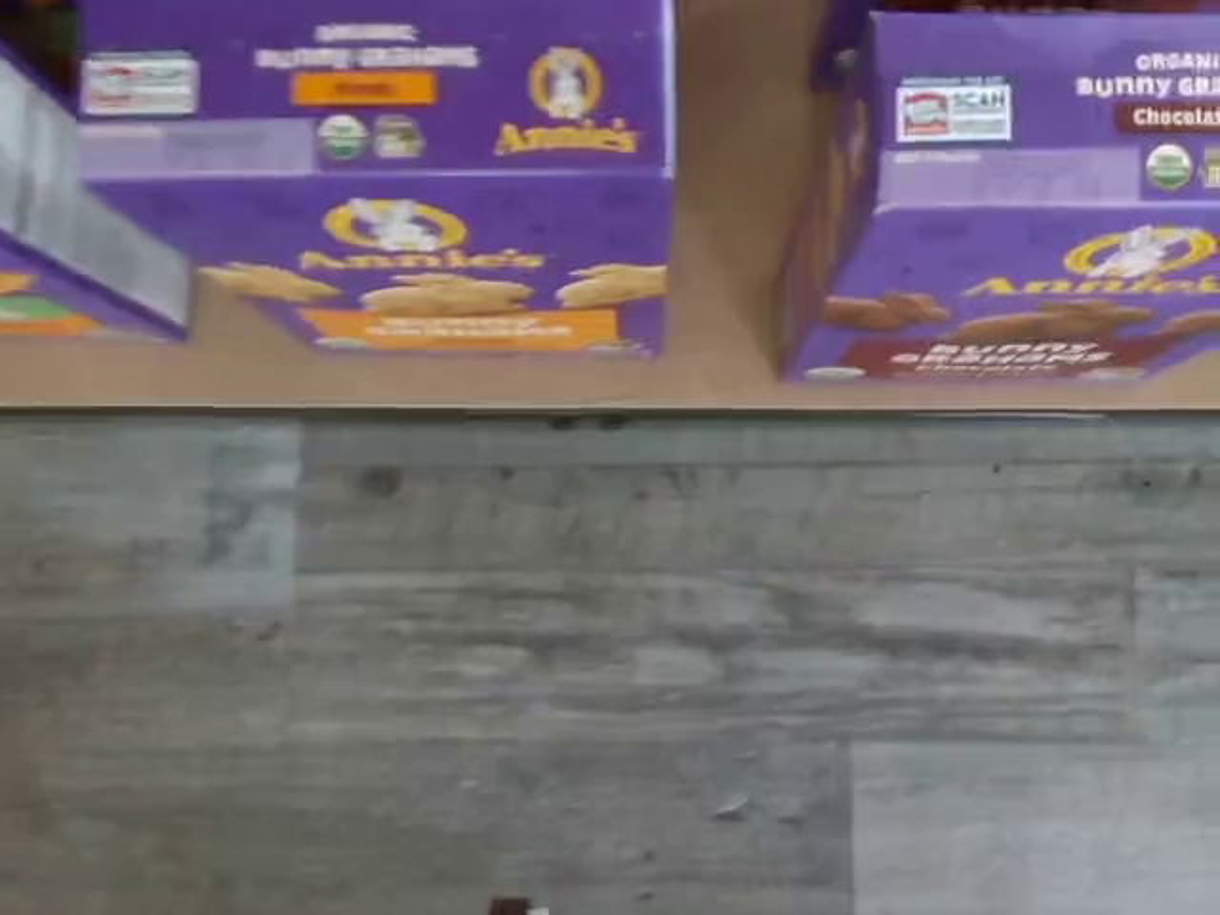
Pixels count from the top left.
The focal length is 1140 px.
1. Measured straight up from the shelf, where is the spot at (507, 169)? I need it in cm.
20.0 centimeters.
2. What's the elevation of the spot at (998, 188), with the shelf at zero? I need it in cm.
20.2 centimeters.
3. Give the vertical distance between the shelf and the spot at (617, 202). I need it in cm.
18.3 centimeters.
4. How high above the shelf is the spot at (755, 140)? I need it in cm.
0.0 centimeters.
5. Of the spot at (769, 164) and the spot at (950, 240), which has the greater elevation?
The spot at (950, 240).
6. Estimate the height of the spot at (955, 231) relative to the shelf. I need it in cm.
18.6 centimeters.
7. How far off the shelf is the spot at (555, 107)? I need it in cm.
20.1 centimeters.
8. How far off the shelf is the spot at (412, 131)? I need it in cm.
20.0 centimeters.
